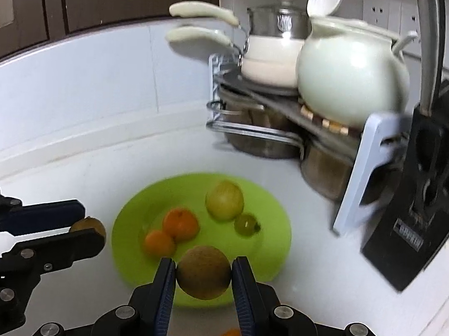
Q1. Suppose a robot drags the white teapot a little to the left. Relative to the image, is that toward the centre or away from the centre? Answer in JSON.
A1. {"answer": "toward the centre"}

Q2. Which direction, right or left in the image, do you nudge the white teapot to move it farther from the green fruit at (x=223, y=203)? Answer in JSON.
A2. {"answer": "right"}

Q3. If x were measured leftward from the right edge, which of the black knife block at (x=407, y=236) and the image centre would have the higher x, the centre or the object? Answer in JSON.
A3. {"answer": "the centre"}

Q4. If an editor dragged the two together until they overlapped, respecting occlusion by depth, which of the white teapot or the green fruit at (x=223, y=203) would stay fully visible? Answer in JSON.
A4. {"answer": "the white teapot"}

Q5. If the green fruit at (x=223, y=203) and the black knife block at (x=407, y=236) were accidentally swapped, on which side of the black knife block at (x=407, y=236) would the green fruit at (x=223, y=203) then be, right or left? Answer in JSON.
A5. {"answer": "right"}

